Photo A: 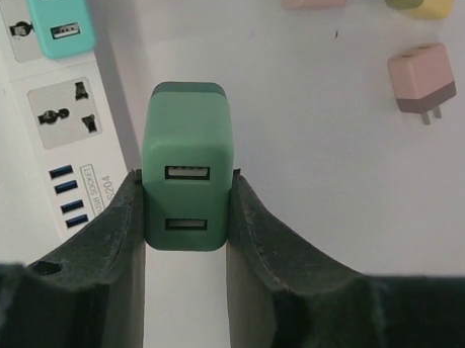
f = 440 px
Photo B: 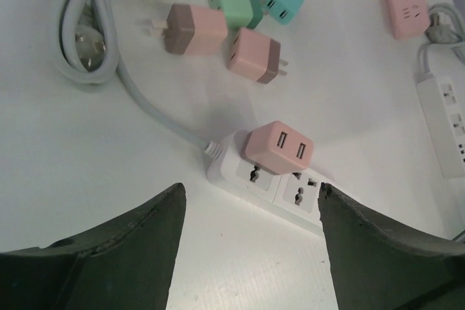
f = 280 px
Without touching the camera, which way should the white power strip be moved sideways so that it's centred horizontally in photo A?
right
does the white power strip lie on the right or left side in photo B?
right
